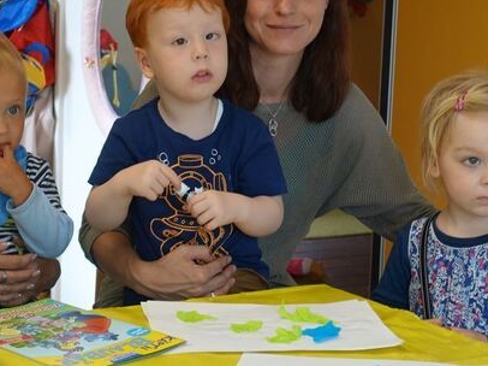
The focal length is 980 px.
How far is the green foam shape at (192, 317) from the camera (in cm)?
138.9
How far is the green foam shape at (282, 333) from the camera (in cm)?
131.0
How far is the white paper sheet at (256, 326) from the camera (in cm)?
135.4
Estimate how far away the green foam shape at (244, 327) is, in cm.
134.8
